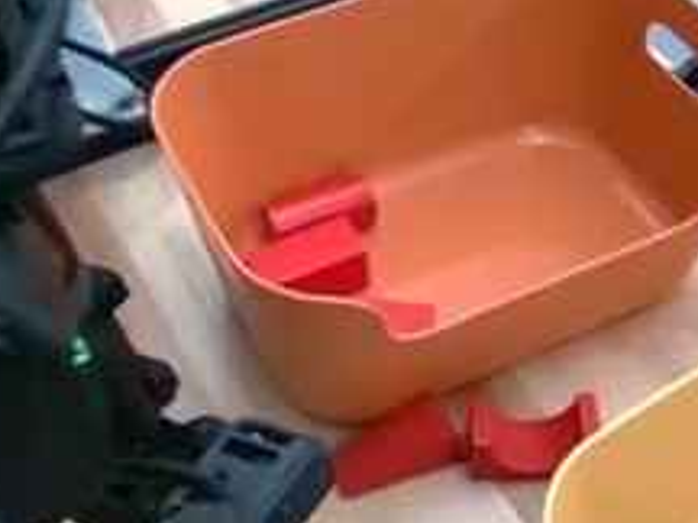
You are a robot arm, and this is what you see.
The scene depth at the spot at (450, 182) is 637 millimeters.
Of the spot at (308, 205) and the spot at (243, 17), the one sitting further away is the spot at (243, 17).
As the crow flies, the spot at (366, 37) to the spot at (618, 205) is 176 millimeters.
From the spot at (292, 56) to the spot at (308, 205) it is 83 millimeters.
Comparing the spot at (366, 37) with the spot at (114, 382), the object at greater depth is the spot at (366, 37).
Measured from the camera, the spot at (618, 205) is 615 millimeters away.
Along the camera's viewing axis, the spot at (292, 56) is 560 millimeters out.
